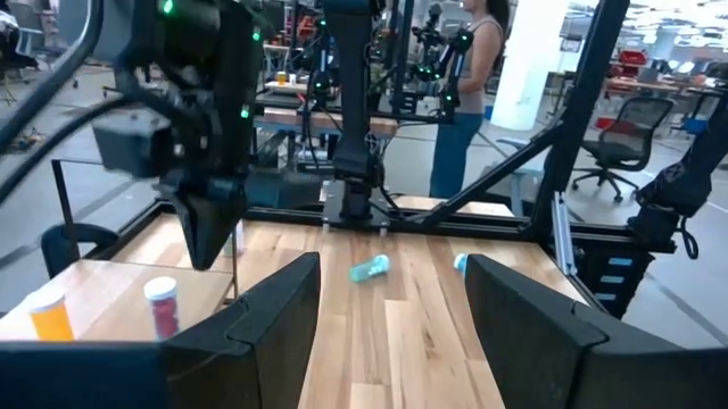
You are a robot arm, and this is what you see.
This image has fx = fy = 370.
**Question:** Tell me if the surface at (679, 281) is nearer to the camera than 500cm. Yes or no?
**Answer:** Yes.

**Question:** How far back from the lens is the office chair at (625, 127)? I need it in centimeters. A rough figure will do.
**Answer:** Around 327cm.

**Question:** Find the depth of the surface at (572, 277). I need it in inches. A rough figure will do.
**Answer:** Around 24in.

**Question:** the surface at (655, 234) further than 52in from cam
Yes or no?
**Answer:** No.

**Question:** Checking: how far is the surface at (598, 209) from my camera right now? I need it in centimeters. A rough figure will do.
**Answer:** Around 305cm.

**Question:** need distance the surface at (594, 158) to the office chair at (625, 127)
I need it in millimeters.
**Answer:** Around 377mm.

